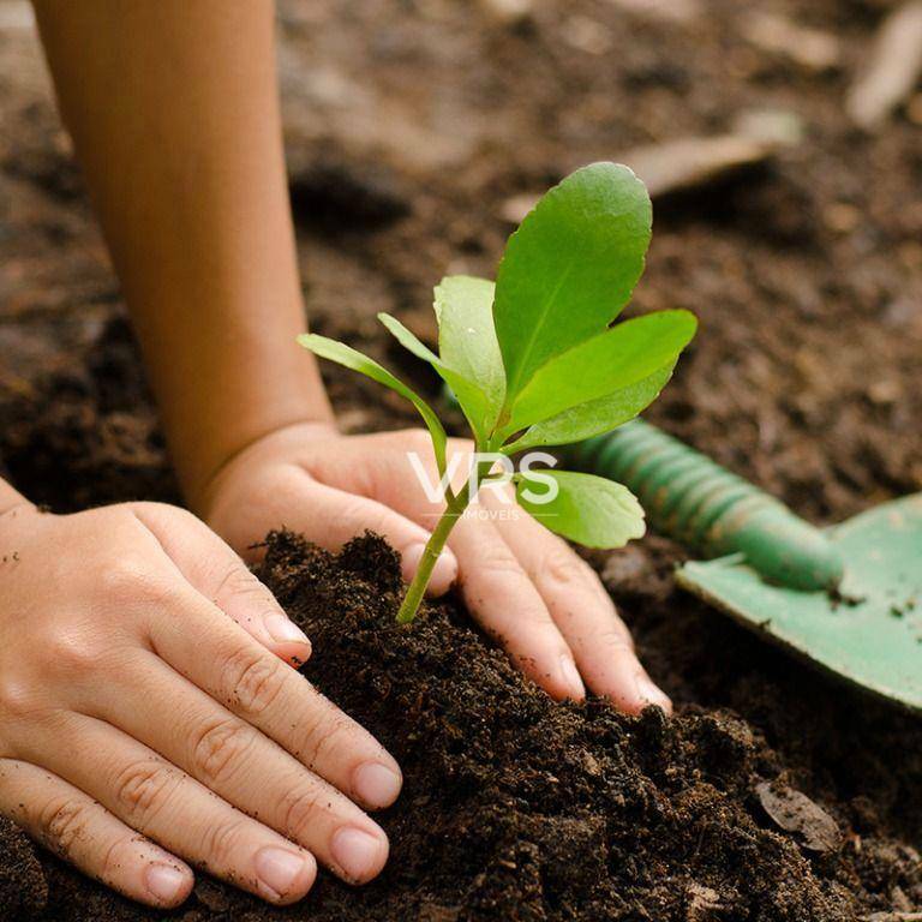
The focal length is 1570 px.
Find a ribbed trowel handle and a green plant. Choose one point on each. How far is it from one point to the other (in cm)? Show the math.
Ribbed trowel handle: pixel (710, 506), depth ≈ 55.4 cm
Green plant: pixel (544, 358), depth ≈ 38.9 cm
Gap in the image plane ≈ 7.9 cm
Depth gap = 55.4 - 38.9 = 16.5 cm
Total distance = √(gap in the image plane² + depth gap²) = √(7.9² + 16.5²) = 18.3 cm
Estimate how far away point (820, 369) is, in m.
0.724
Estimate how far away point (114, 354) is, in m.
0.663
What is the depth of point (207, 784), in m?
0.427
